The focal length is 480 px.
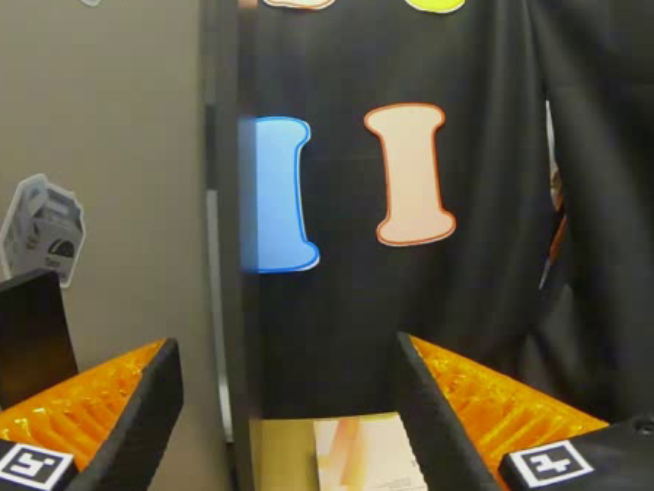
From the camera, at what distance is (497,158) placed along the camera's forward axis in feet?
3.08

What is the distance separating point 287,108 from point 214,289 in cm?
61.1

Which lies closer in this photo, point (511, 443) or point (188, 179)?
point (511, 443)

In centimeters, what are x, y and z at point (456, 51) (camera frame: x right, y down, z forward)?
(29.9, -47.1, 91.1)

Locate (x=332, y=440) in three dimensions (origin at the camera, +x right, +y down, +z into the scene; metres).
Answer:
(0.016, 0.359, 0.685)

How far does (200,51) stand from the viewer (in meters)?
0.26

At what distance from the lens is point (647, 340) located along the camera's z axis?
66.3 cm

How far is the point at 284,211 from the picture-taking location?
0.80 meters

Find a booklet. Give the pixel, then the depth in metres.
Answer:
(375, 475), 0.590 metres

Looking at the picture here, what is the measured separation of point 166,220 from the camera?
0.803 ft

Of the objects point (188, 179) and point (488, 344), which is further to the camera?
point (488, 344)

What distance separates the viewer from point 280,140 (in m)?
0.78

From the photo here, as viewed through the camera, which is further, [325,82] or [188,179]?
[325,82]

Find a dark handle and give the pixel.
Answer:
(18,332)

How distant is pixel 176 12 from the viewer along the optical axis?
219 mm

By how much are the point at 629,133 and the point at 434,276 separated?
0.50 meters

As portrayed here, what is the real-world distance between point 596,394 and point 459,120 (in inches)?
28.34

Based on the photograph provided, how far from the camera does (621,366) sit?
71.5 centimetres

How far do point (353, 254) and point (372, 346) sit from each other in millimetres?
230
